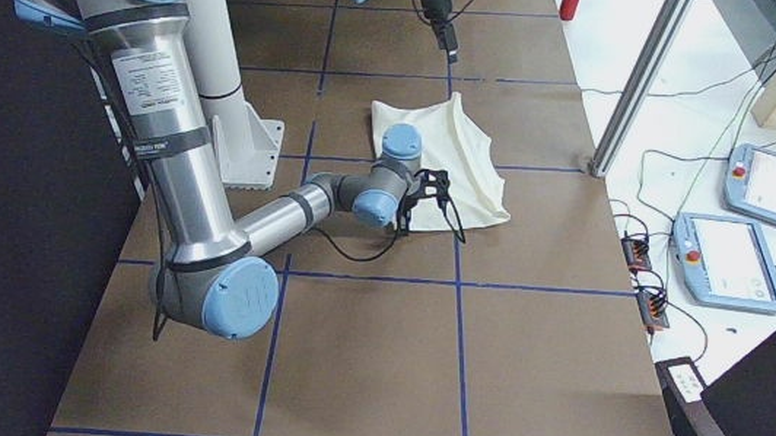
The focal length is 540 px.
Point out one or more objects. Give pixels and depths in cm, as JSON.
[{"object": "black power strip", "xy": [652, 304], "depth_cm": 128.0}, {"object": "black monitor with stand", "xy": [772, 404], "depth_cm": 86.4}]
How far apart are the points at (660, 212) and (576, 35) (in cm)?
91.4
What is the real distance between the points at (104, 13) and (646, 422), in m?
1.10
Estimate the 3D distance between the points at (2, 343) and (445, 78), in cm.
140.4
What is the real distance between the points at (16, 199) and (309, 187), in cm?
51.8
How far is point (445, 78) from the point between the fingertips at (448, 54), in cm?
29.2
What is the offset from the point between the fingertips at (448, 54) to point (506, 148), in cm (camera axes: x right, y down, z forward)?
17.8, 22.2, 8.8
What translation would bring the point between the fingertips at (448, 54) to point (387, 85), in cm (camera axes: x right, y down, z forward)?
-14.7, -2.2, 26.7
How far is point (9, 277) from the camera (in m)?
0.95
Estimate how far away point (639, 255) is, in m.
1.38
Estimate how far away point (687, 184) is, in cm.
156.5
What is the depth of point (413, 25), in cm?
186.6
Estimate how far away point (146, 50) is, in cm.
59.9
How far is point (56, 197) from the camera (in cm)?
106.9
